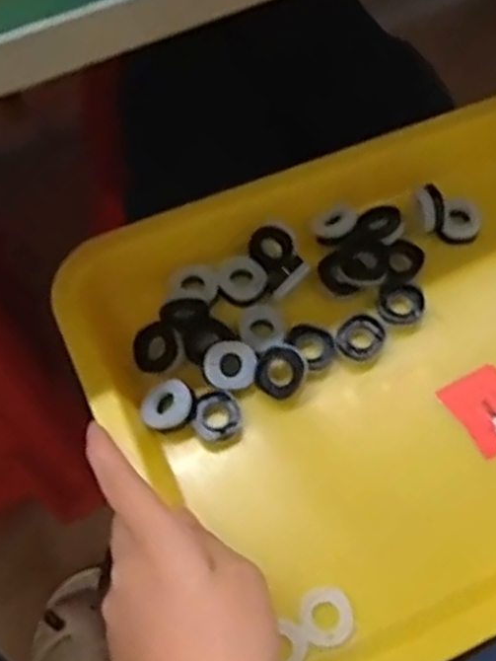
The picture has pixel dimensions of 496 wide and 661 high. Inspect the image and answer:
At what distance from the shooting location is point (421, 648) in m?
0.325

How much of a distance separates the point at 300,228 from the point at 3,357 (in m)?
0.351

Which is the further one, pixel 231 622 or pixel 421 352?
pixel 421 352

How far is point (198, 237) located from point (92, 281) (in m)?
0.066

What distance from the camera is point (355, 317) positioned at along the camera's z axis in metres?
0.415

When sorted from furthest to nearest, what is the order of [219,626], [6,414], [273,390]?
[6,414]
[273,390]
[219,626]

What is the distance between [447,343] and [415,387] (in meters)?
0.030

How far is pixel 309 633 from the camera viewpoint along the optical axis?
34.7 centimetres

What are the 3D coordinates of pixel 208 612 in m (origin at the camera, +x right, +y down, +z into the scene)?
(-0.015, 0.108, 0.292)

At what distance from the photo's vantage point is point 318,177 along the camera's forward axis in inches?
17.70

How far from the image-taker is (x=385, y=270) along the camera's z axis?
1.394 ft

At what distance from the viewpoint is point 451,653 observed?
0.323 metres

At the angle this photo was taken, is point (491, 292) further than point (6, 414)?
No

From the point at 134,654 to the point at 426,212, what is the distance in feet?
0.916

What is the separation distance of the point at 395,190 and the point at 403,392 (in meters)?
0.119

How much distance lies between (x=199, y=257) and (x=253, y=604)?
20.3 cm

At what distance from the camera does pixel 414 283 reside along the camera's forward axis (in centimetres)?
43.4

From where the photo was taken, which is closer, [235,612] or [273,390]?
[235,612]

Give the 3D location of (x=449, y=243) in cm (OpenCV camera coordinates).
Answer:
(11.6, -5.0, 44.5)

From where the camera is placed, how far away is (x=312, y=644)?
346 mm

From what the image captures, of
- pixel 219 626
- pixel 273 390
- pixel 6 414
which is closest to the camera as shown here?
pixel 219 626

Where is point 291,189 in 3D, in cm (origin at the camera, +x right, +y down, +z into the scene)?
(2.5, -8.0, 44.9)

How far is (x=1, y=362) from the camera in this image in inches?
27.21
